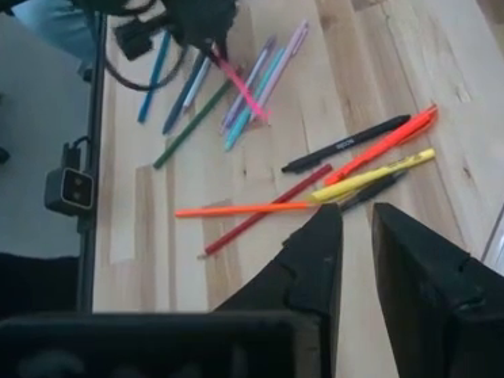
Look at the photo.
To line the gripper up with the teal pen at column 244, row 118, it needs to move 9.1 cm left.
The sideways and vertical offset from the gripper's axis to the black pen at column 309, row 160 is 1.5 cm left and 12.3 cm down.
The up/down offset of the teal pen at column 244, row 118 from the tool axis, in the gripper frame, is 9.7 cm down.
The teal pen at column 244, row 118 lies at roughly 51.2 cm from the camera.
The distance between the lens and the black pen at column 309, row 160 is 46.2 cm.
